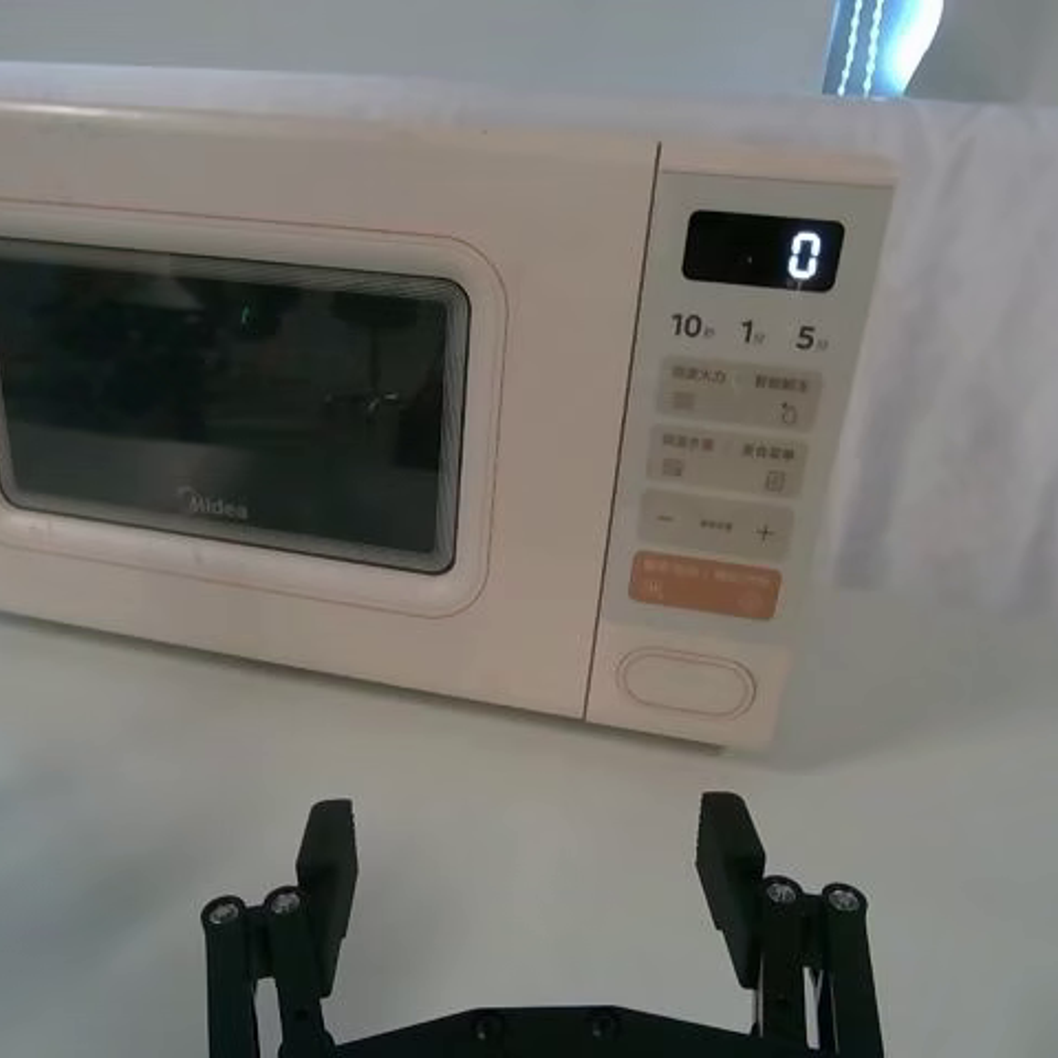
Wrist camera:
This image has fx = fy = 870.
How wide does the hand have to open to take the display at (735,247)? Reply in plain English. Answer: Probably around 2.2 centimeters.
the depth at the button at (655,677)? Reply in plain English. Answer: Its depth is about 36.7 centimeters.
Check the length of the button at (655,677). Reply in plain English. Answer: 5.6 centimeters end to end.
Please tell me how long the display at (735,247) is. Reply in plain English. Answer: Roughly 5.1 centimeters.
